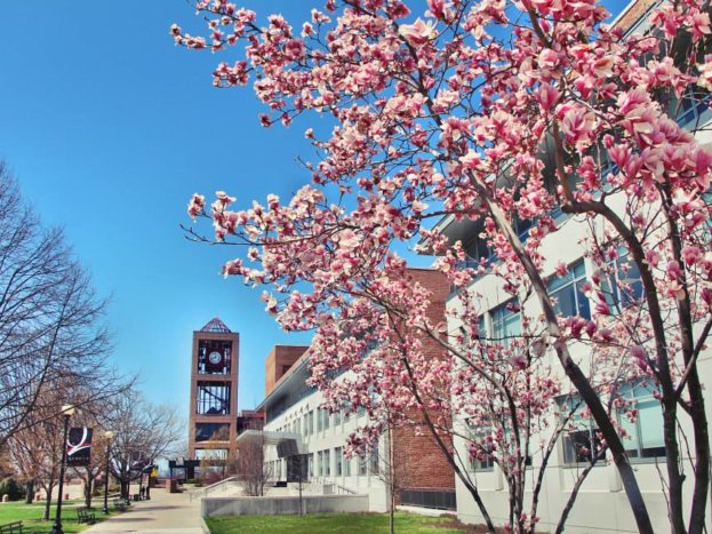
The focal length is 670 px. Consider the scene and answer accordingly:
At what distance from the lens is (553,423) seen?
16.6 meters

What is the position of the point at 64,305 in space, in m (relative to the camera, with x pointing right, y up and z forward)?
(-8.18, -1.09, 19.07)

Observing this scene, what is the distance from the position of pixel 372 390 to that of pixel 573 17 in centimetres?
1101

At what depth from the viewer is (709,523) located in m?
10.7

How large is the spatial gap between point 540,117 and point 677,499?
88.7 inches

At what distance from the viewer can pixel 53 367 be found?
60.9 feet

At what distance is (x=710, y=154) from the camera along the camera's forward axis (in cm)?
280

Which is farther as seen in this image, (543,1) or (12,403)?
(12,403)

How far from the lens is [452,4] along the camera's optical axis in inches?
202

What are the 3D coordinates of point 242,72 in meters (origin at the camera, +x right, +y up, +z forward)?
(-1.06, 1.82, 6.33)

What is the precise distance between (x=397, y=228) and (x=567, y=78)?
161cm

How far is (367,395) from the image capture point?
1243cm

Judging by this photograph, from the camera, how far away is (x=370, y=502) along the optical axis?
3120 centimetres

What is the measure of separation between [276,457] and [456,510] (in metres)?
43.0

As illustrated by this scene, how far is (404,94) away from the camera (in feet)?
17.2

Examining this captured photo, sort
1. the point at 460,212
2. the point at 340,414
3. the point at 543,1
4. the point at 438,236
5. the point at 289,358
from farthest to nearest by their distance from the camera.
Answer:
the point at 289,358
the point at 340,414
the point at 438,236
the point at 460,212
the point at 543,1

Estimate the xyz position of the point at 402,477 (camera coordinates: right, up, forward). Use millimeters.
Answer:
(1697, -7606, 24262)

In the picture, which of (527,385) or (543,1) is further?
(527,385)

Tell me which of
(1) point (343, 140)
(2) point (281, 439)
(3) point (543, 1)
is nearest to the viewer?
(3) point (543, 1)

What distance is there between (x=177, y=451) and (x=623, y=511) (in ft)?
241

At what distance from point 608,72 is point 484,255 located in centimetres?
1905

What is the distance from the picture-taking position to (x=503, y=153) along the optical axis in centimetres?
377

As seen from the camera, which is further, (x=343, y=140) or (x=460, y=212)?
(x=343, y=140)
